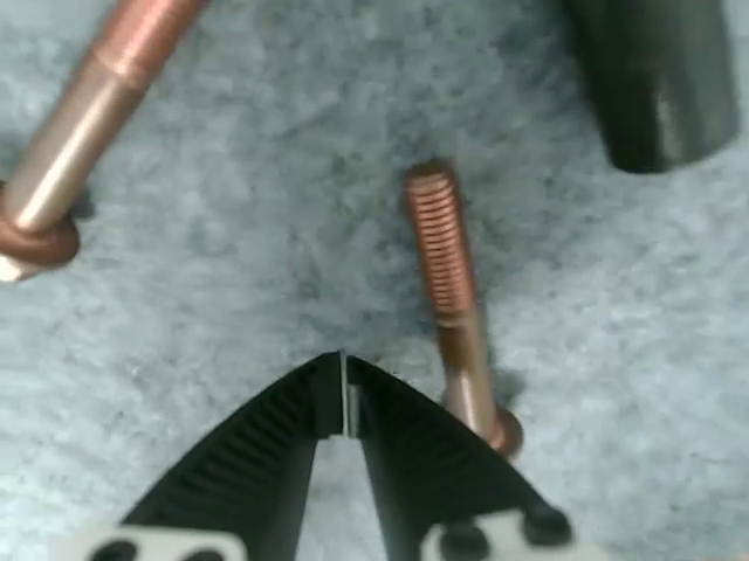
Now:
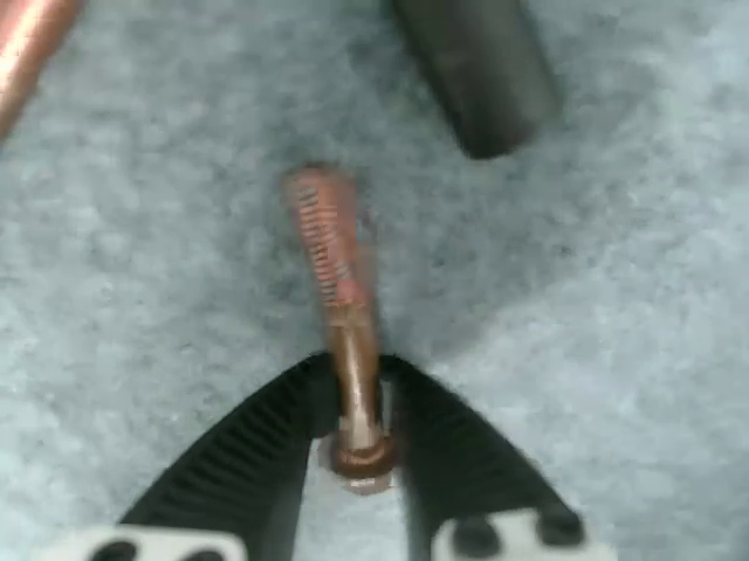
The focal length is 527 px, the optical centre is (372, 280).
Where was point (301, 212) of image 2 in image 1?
[426, 211]
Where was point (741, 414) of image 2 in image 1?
out of view
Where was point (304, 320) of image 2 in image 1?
[404, 314]
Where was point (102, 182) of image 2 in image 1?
[215, 168]
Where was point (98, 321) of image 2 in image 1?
[195, 305]
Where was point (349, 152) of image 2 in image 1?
[480, 149]
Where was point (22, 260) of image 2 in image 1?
[123, 241]
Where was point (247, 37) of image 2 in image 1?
[390, 23]
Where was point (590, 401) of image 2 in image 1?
[683, 406]
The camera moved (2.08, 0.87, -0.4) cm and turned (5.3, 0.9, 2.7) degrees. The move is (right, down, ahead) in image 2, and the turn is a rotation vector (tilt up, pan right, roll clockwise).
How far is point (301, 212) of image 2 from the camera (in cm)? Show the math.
Match in image 1: (426, 211)
Lens distortion: small
Corrected for the turn = (426, 211) rotated by (-5.3, -0.9, -2.7) degrees = (415, 258)
Disparity in x = 415 - 301 = 114 px
Pixels from centre = 415 - 372 = 43 px
Depth = (focal length · move right - pixels from centre · move ahead) / disparity = (527 · 2.08 - 43 · (-0.4)) / 114 = (1096.16 - (-17.2)) / 114 = 1113.36 / 114 = 9.8 cm
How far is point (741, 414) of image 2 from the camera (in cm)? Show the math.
Match in image 1: out of view, so can't triangulate
Depth ≈ 12.8 cm
